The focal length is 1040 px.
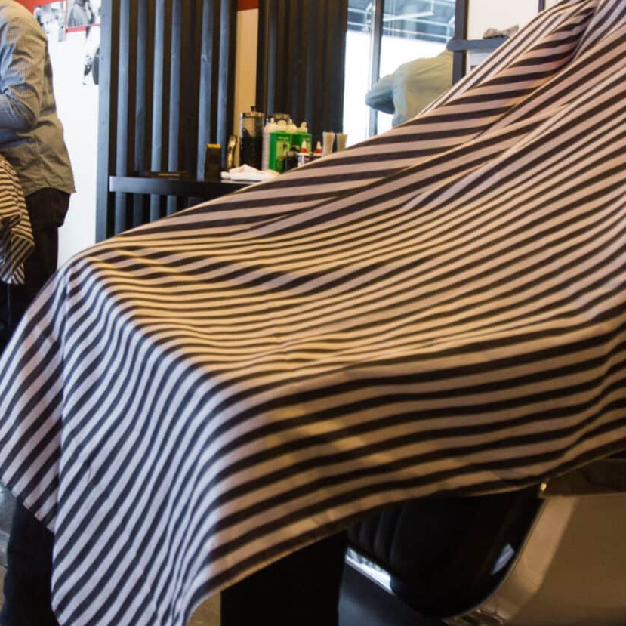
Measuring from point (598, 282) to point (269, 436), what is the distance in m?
0.36

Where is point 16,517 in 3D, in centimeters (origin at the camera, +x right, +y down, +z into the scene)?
(-32, 22, 119)

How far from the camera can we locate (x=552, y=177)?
1144mm

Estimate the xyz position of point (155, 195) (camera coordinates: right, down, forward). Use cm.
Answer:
(-69, -53, 478)

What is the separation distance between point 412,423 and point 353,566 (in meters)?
0.46

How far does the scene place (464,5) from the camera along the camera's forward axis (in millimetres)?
3751

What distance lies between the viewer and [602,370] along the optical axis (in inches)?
33.8

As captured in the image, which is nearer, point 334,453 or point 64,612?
point 334,453

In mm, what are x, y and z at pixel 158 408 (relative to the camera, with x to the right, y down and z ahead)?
(-127, 80, 908)

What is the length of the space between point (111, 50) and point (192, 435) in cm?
424

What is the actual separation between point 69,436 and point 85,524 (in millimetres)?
88

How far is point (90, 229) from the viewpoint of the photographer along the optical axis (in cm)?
600

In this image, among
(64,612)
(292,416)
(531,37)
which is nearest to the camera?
(292,416)

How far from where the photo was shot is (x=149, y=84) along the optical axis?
4.86 metres

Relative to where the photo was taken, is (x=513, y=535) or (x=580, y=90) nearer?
(x=513, y=535)

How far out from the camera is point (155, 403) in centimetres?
92

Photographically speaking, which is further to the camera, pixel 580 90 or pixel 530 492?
pixel 580 90

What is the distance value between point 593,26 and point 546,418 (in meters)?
0.70

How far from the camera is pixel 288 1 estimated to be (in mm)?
4899

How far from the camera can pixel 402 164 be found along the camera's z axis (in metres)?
1.28

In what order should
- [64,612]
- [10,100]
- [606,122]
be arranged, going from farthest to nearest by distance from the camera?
[10,100] > [606,122] > [64,612]

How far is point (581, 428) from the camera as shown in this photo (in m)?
0.85

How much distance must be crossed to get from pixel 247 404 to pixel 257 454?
4 centimetres
